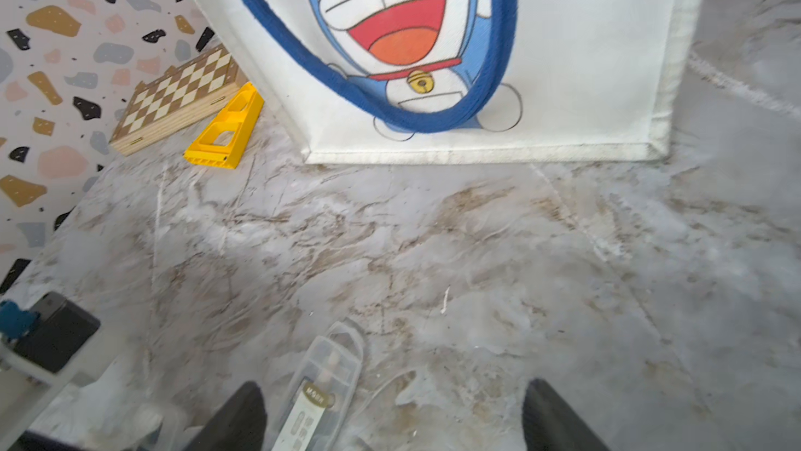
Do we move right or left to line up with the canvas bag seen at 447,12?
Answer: right
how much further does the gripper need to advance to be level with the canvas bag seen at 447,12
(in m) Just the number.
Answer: 0.174
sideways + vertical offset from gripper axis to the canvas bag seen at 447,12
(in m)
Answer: right: 0.029; up: 0.078
